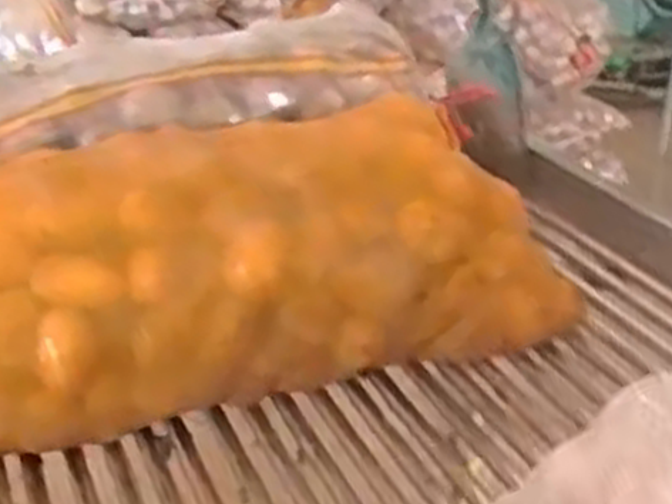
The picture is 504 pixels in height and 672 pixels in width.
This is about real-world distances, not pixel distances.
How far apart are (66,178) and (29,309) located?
4.92 inches

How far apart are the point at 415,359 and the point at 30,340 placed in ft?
1.22

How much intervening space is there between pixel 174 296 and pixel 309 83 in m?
0.46

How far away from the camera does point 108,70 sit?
54.45 inches

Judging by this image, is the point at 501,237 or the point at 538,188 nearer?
the point at 501,237

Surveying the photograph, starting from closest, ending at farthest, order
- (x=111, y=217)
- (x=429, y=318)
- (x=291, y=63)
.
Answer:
(x=111, y=217), (x=429, y=318), (x=291, y=63)

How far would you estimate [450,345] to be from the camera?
3.771 ft

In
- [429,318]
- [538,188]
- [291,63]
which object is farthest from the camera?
[538,188]

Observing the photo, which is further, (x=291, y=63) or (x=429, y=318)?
(x=291, y=63)

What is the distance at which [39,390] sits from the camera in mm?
1026

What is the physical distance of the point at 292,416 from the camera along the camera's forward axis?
111.0cm

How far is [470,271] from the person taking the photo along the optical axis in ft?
3.74

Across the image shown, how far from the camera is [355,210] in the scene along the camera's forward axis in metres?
1.09

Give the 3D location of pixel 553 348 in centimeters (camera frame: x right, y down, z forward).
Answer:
(22.9, 10.1, 119.7)

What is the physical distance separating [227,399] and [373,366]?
14.8 centimetres

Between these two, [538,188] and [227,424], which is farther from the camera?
[538,188]

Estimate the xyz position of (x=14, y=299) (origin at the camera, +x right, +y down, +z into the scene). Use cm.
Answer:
(-27.7, 4.1, 99.8)

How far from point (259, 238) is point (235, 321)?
81 millimetres

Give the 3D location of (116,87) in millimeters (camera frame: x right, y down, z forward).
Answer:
(-261, -196, 1358)

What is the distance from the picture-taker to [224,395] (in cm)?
109.2

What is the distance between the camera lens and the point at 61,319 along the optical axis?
1030mm

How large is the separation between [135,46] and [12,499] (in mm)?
631

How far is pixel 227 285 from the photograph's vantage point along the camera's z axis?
1.06 metres
